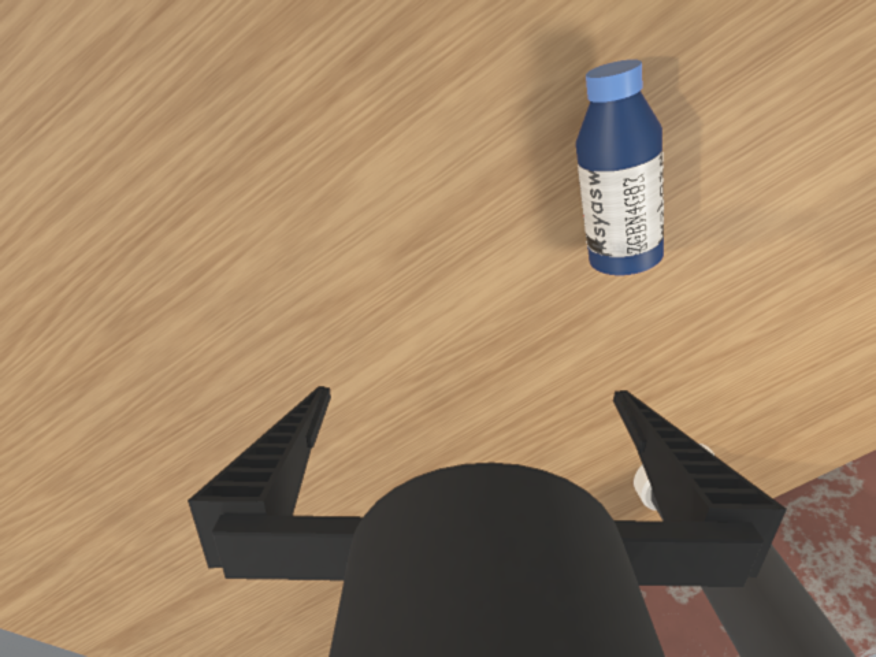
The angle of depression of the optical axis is 55°.
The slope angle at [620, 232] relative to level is 28°.
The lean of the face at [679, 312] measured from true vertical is 90°.
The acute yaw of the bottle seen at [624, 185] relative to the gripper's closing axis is 74°.
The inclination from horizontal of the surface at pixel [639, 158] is 4°.
